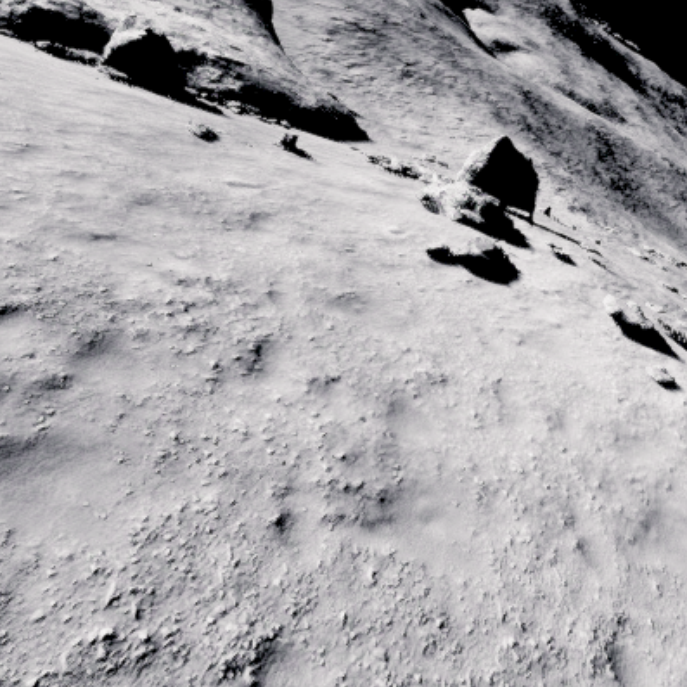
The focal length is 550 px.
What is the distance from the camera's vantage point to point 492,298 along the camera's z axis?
12090mm

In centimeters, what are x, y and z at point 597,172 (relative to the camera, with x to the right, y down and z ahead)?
(3414, -2310, 7049)

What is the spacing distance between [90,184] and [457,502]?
8.01 meters

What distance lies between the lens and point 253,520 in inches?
241

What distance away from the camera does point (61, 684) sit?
451 centimetres

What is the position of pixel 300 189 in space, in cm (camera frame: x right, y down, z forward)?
(-104, -384, 1338)

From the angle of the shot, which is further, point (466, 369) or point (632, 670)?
point (466, 369)

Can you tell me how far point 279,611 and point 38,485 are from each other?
2.54 meters

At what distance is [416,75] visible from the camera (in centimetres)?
5675

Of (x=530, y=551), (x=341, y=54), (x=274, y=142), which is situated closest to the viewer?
(x=530, y=551)

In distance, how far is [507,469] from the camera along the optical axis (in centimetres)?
821

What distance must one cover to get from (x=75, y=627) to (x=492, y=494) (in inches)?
204

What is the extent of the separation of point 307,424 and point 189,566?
2.36 meters

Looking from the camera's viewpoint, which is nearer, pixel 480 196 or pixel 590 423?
pixel 590 423

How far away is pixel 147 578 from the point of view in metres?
5.28

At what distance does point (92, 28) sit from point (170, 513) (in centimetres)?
2056

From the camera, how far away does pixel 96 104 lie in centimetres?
1335

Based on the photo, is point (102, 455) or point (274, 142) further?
point (274, 142)

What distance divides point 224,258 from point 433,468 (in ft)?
16.2

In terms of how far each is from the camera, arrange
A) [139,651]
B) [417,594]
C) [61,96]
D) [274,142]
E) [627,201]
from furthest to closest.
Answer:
[627,201], [274,142], [61,96], [417,594], [139,651]

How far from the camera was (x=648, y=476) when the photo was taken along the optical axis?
8945mm

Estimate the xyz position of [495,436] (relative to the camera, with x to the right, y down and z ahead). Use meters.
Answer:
(2.38, 1.41, 8.65)

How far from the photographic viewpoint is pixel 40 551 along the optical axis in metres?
5.07
